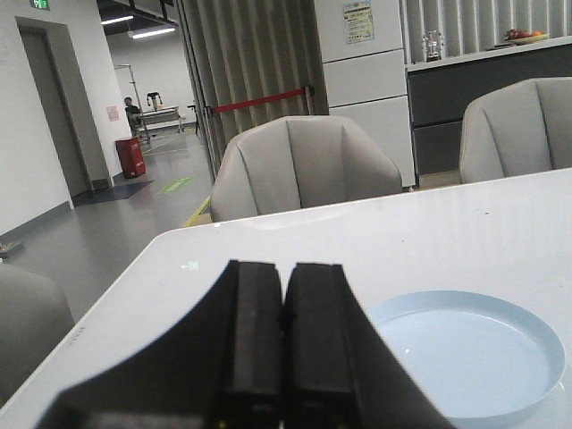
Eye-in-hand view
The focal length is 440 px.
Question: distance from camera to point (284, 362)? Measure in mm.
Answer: 80 millimeters.

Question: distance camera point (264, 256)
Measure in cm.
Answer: 71.8 centimeters.

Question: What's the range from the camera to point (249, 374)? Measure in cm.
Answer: 7.6 centimeters.

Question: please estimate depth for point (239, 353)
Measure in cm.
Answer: 8.1 centimeters.

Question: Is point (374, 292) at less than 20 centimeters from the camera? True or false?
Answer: False.

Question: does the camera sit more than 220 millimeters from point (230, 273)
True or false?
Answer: False.

